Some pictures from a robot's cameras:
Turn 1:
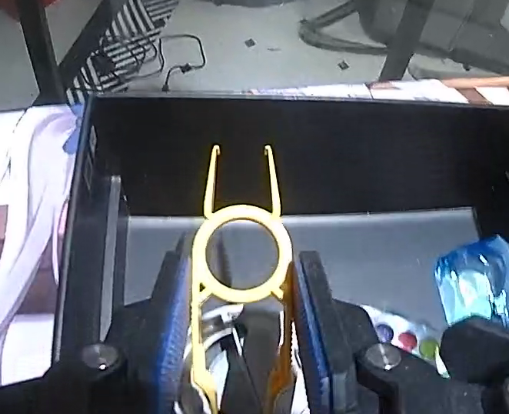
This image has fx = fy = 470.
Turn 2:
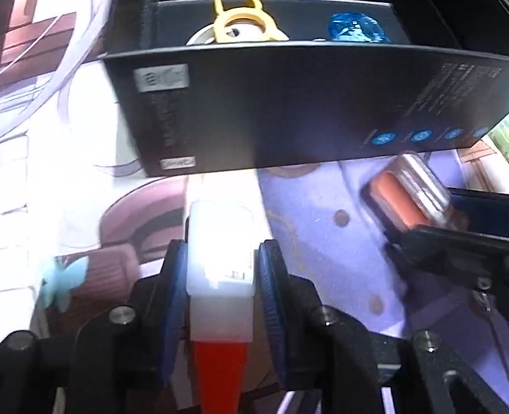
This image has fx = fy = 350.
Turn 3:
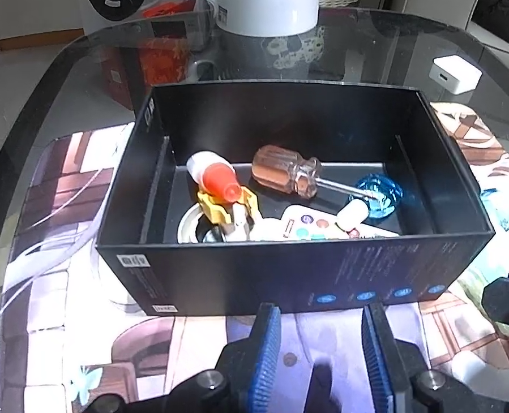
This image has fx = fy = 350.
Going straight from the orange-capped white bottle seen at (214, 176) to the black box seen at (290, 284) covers 69 millimeters.
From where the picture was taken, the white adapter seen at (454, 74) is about 325 millimeters away.
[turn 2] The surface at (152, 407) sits 110 millimeters from the camera.
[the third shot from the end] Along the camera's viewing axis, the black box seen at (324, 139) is 153 millimeters out.
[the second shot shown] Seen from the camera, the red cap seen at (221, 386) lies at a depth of 108 millimeters.
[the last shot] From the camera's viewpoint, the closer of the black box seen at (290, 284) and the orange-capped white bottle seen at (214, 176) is the black box.
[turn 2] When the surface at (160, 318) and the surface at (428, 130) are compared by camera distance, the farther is the surface at (428, 130).
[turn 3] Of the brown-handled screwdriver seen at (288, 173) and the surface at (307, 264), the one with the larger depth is the brown-handled screwdriver seen at (288, 173).
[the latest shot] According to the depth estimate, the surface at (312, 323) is 180 millimeters from the camera.
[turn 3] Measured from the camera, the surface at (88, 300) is 191 millimeters away.
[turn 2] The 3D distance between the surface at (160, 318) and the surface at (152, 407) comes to 57 millimeters.
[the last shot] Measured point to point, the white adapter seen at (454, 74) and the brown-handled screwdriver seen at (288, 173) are 263 millimeters apart.
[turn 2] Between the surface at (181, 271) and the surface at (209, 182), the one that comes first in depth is the surface at (181, 271).
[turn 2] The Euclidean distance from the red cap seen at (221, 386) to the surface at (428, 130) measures 132 millimeters.
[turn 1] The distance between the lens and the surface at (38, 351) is 155 millimeters.
